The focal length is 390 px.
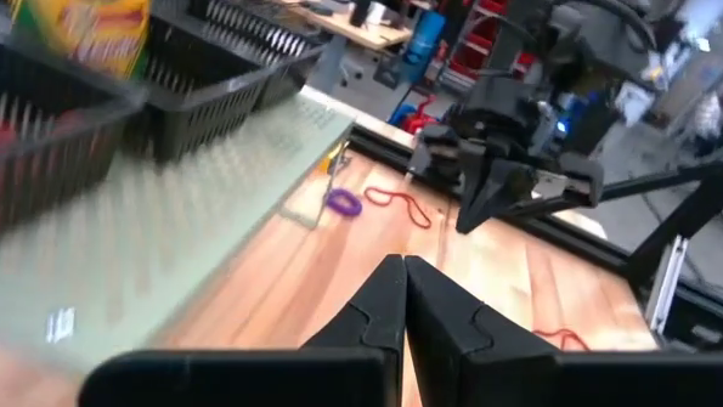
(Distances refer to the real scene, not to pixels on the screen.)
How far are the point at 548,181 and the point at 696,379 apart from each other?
0.360m

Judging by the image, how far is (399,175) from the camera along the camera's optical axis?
66.3cm

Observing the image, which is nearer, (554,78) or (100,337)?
(100,337)

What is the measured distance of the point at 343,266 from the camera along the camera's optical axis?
17.52 inches

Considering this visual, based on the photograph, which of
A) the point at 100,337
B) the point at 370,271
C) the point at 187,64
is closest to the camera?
the point at 100,337

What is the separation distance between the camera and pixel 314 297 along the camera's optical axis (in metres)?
0.396

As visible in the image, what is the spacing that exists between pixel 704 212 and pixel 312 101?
59.5cm

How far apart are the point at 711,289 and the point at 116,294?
0.908m

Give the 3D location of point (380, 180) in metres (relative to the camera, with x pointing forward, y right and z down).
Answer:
(0.631, 0.031, -0.037)

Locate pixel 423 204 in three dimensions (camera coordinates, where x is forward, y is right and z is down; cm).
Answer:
(61.6, 9.7, 0.2)

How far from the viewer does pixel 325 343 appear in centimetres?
6.1

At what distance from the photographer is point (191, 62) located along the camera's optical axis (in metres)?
0.299

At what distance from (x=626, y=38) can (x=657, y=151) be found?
439.1 centimetres

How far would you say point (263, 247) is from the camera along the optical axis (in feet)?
1.396

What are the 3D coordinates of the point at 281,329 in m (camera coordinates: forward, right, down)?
(0.353, -0.072, 0.114)

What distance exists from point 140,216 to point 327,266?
0.842ft

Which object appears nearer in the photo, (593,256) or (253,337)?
(253,337)

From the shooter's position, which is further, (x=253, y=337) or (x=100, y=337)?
(x=253, y=337)

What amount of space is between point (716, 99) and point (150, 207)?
481.4 centimetres

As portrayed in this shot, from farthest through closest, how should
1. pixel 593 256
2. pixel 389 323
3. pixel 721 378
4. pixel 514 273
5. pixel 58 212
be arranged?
pixel 593 256, pixel 514 273, pixel 58 212, pixel 389 323, pixel 721 378

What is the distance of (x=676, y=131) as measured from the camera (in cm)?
370.4

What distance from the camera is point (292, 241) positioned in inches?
17.71

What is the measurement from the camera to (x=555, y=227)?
674 millimetres
